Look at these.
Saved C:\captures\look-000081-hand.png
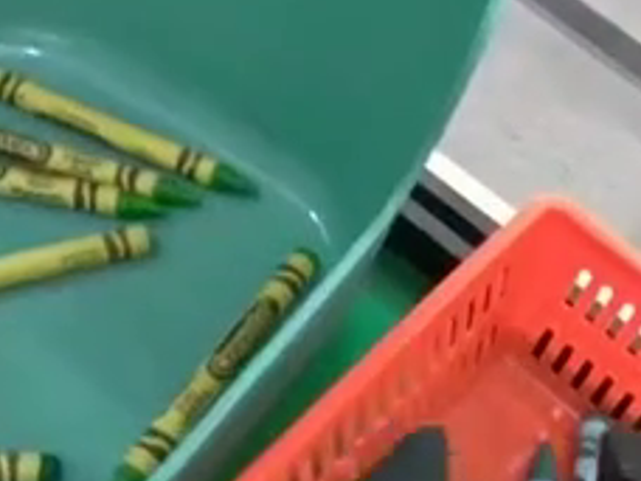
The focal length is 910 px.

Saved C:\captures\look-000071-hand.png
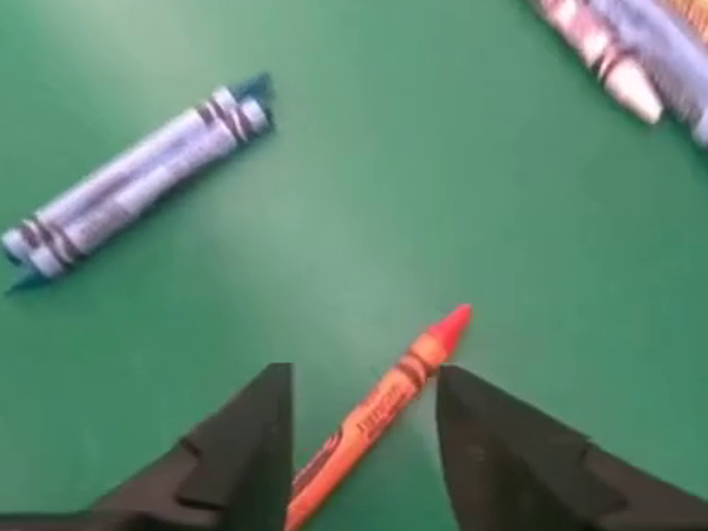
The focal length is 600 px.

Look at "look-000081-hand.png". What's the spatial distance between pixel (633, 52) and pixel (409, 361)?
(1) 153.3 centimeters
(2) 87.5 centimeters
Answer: 1
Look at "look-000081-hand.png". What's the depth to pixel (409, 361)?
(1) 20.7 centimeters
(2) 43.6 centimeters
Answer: 1
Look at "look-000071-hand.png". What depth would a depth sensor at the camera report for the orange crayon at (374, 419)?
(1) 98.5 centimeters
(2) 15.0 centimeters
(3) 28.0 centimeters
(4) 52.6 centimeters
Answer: 2
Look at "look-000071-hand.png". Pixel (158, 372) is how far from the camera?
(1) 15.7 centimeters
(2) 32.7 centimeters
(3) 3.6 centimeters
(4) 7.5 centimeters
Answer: 1
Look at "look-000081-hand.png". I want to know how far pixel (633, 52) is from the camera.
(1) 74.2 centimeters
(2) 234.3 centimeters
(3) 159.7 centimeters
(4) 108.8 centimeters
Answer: 3
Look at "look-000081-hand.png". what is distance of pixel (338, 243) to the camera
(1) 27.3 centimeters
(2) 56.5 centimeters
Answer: 1
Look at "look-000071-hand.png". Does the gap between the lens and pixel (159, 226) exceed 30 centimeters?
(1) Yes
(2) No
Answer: 2
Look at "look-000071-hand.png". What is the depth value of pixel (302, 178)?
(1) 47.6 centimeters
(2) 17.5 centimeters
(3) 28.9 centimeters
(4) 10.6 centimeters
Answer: 2
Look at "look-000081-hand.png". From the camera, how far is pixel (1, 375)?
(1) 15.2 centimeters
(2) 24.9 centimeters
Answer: 2
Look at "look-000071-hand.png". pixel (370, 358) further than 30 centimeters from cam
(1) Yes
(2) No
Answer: 2
